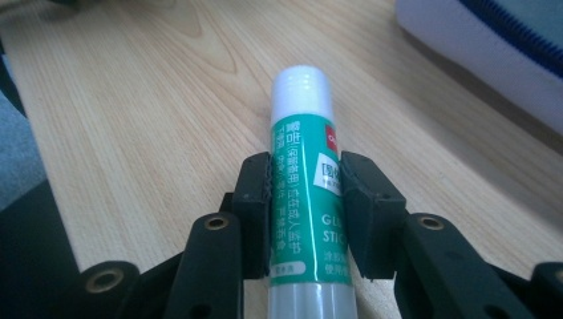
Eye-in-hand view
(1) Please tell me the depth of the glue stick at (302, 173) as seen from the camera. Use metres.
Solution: 0.087 m
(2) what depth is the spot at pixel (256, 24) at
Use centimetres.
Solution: 17.0 cm
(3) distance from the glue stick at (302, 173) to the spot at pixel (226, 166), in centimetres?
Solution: 4.8 cm
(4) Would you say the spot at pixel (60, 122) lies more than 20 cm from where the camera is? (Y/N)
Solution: N
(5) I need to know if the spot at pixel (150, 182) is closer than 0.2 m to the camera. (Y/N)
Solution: Y
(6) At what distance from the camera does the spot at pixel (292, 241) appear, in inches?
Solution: 3.1 in
